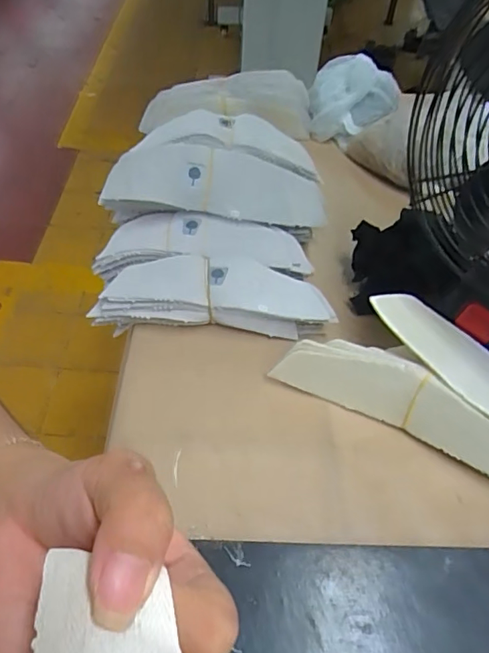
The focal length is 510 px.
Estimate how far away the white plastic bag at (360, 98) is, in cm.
66.2
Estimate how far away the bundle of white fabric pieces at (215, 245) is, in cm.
50.9
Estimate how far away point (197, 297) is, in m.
0.452
